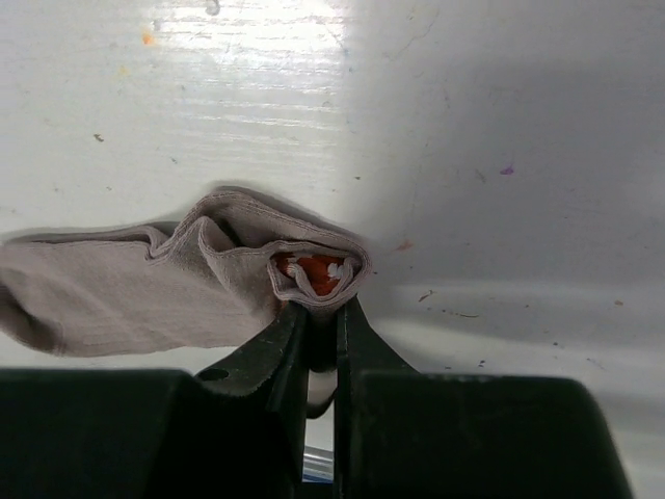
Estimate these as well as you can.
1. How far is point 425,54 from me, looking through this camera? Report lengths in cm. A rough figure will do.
9
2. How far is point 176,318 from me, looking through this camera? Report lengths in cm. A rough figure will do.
19
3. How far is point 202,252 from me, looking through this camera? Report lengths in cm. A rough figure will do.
14
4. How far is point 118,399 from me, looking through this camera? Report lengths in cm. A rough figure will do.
3
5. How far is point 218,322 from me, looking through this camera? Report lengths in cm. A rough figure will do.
18
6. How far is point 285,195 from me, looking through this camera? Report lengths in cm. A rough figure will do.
13
